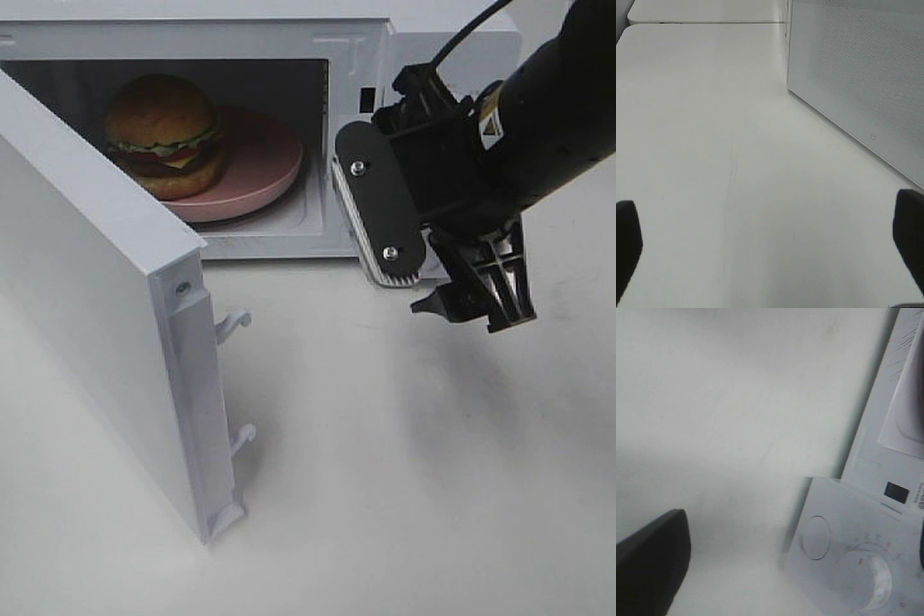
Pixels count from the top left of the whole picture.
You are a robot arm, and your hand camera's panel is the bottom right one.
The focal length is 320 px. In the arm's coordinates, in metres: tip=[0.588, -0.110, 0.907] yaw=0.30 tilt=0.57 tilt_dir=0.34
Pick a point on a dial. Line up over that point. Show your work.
Dial: at (870, 573)
Going straight down, the gripper lands at: (693, 433)
Error right in the picture ~ 0.073 m
Error up in the picture ~ -0.076 m
Picture right, in the arm's axes = (cos(yaw), sin(yaw)) = (cos(0.30), sin(0.30)) = (0.955, 0.296)
Picture up, in the arm's axes = (-sin(yaw), cos(yaw)) = (-0.296, 0.955)
Move = error right * picture right + error up * picture up = 0.073 * (0.955, 0.296) + (-0.076) * (-0.296, 0.955) = (0.092, -0.051) m
Goal = tip + move = (0.588, -0.110) + (0.092, -0.051) = (0.680, -0.161) m
Distance to move = sqrt(0.092**2 + (-0.051)**2) = 0.105 m
Lined up already (within 0.02 m)? 0.105 >= 0.02, so no
